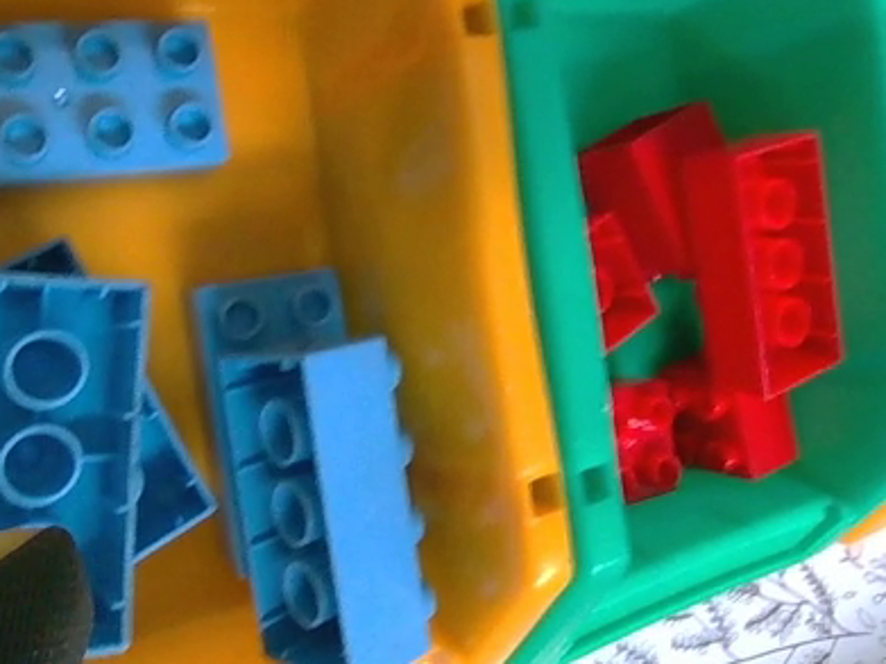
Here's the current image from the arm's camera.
**Question:** If this photo were flipped vertically, top to bottom, would the blue lego at x=12, y=105 be on the left or right side of the blue brick at x=177, y=501?
**Answer:** left

**Question:** Would a gripper starting at the left edge of the image have more or less risk of hitting the blue lego at x=12, y=105 than one at the right edge?
**Answer:** more

**Question:** In standard image coordinates, is the x value of the blue brick at x=177, y=501 greater than half the image width?
**Answer:** no

